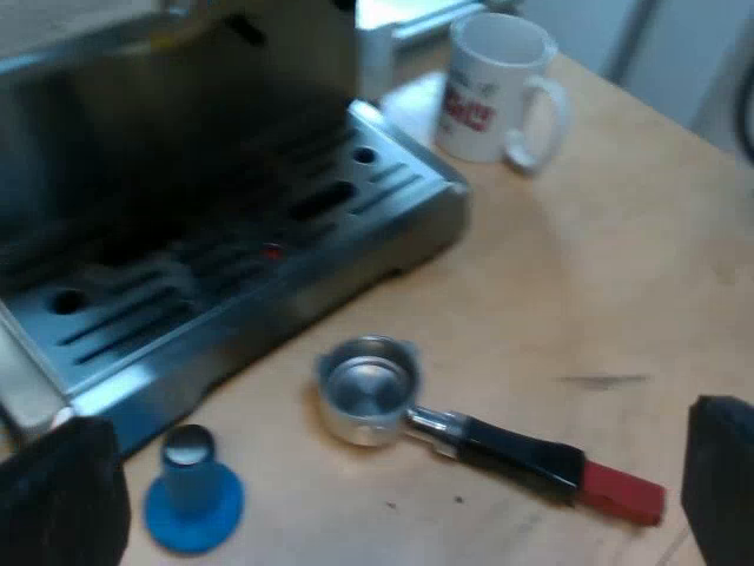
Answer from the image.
<question>I need the width of the dark handle. Use inches. Tell me briefly.</question>
<answer>Maybe 1.0 inches.</answer>
<question>How far back from the lens is the white mug? Use inches. Tell me briefly.</question>
<answer>Maybe 22.0 inches.</answer>
<question>Estimate the distance between the camera and the drip tray. Use inches. Tell me briefly.</question>
<answer>About 15.6 inches from the camera.</answer>
<question>What's the biggest dimension of the dark handle? Use inches. Tell me briefly.</question>
<answer>around 2.7 inches</answer>
